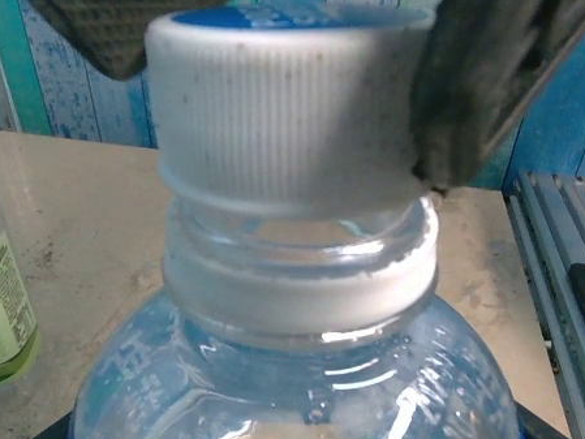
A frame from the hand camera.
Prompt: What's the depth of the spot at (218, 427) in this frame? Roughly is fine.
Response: 6 cm

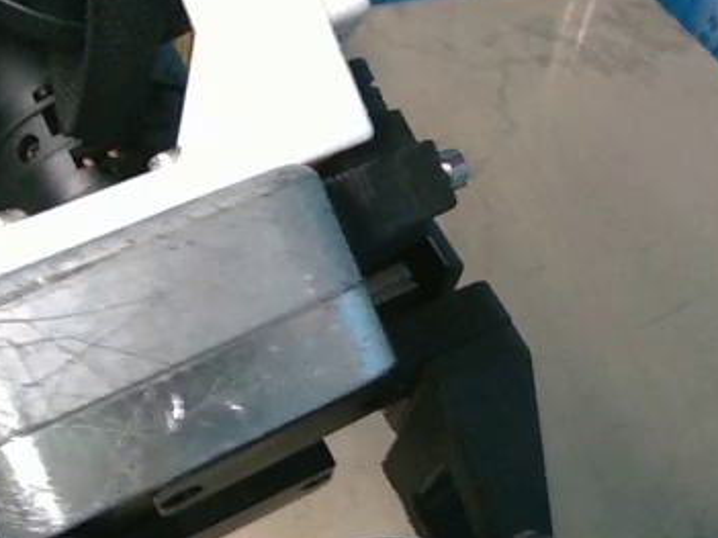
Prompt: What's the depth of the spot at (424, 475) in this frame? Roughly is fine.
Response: 16 cm

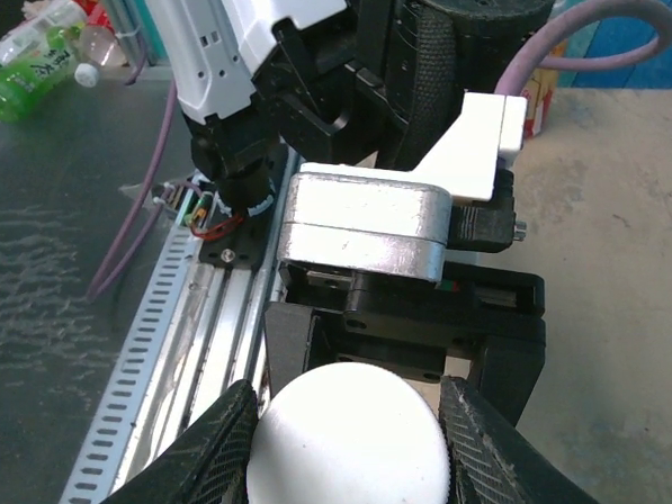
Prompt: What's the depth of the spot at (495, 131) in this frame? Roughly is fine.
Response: 11 cm

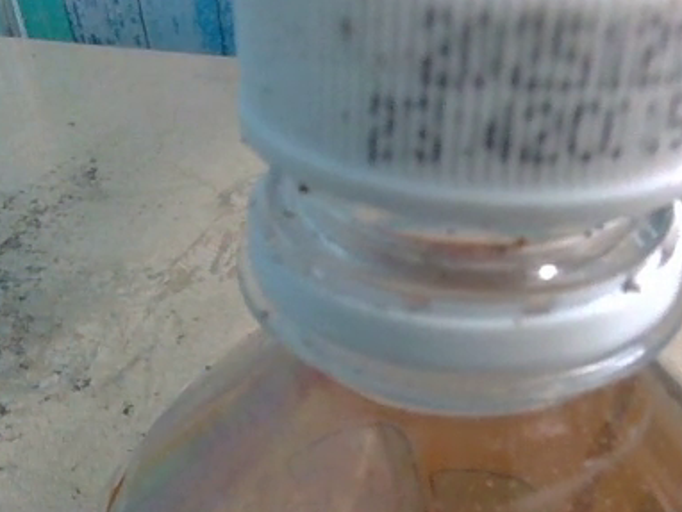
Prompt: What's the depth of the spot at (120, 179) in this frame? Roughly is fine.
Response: 44 cm

